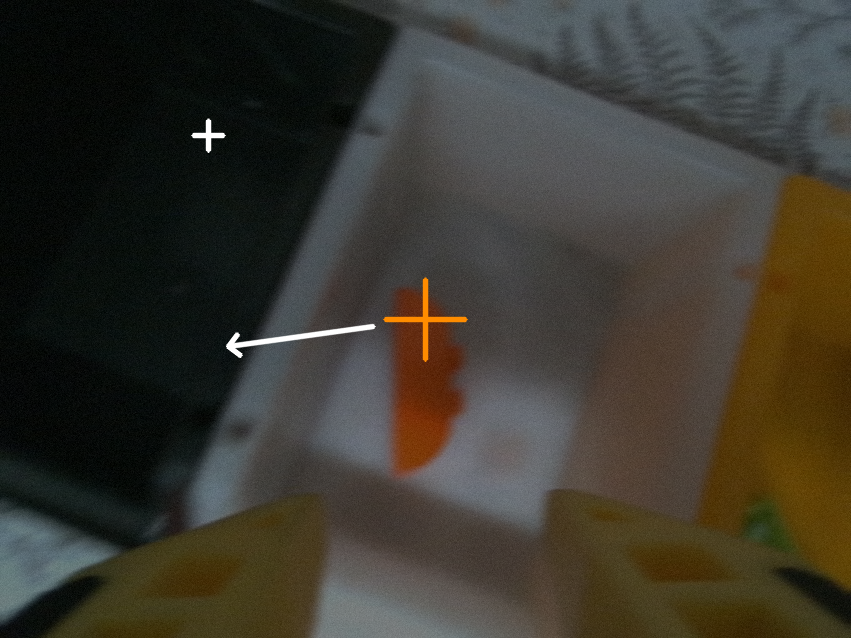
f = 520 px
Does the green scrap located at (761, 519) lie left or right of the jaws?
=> right
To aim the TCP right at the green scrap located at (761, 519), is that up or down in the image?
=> down
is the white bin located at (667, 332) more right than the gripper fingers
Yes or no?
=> yes
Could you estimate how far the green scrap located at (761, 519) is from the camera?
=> 189 millimeters
